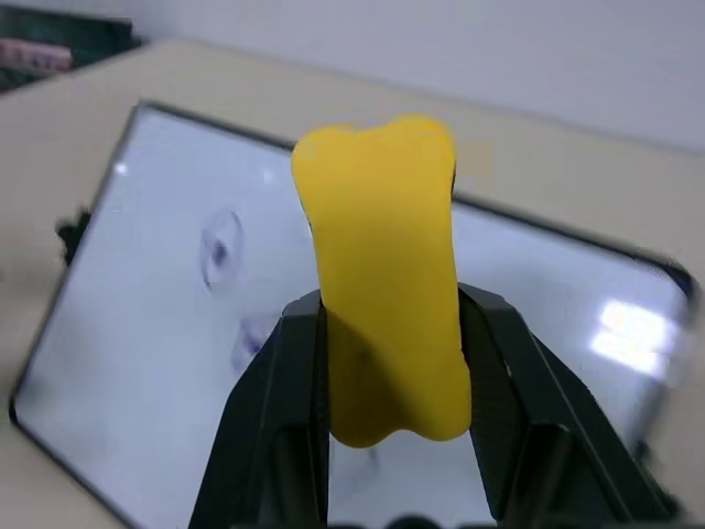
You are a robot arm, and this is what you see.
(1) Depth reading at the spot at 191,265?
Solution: Roughly 21.3 centimeters from the viewpoint.
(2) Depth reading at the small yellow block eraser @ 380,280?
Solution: Roughly 8.3 centimeters from the viewpoint.
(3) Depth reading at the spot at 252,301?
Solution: Roughly 19.9 centimeters from the viewpoint.
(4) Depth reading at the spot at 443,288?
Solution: Roughly 8.2 centimeters from the viewpoint.
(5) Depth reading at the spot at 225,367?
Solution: Roughly 19.9 centimeters from the viewpoint.
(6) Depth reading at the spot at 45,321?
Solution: Roughly 25.2 centimeters from the viewpoint.
